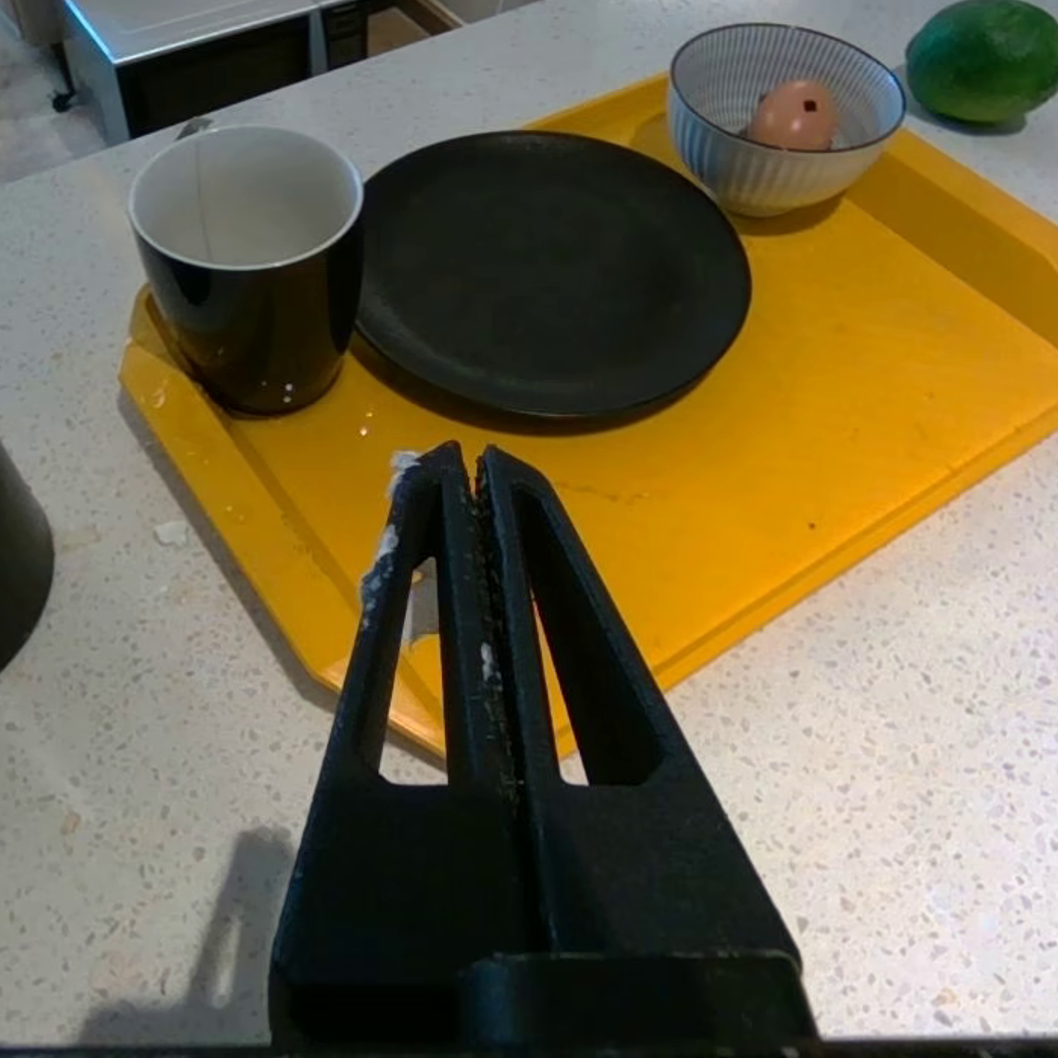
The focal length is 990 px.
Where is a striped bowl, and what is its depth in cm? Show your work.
Location: (737, 61)
Edge pixels: (669, 119), (902, 119)
Span in the image = 902 - 669 = 233 px
True span ≈ 11.7 cm
Depth = focal length · true span / span in the image = 990 · 11.7 / 233 = 49.7 cm
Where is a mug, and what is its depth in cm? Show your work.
Location: (247, 197)
Edge pixels: (236, 411), (251, 125)
Span in the image = √((251 - 236)² + (411 - 125)²) = 286 px
True span ≈ 11.7 cm
Depth = focal length · true span / span in the image = 990 · 11.7 / 286 = 40.5 cm
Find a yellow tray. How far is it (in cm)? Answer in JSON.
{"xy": [927, 348], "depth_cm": 47.4}
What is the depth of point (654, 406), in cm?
45.0
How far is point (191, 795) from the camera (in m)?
0.347
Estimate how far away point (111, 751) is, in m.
0.355
